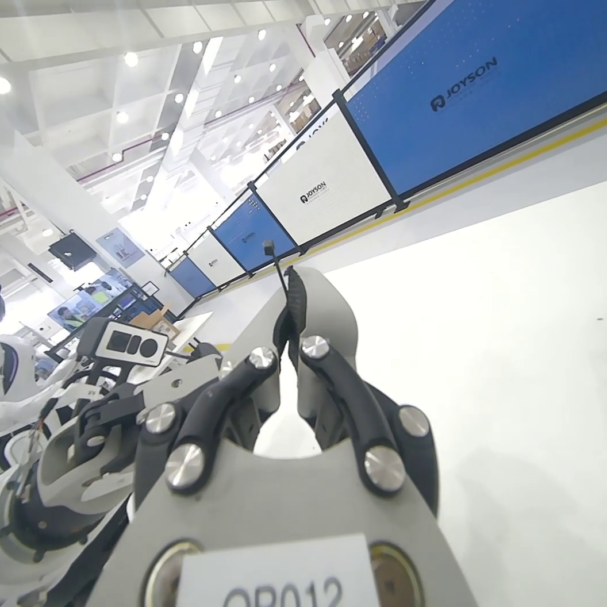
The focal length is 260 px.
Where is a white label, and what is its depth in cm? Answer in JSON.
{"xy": [329, 572], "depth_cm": 4.5}
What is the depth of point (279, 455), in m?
0.31
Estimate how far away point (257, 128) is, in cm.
538.9
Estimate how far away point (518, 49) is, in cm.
147.5
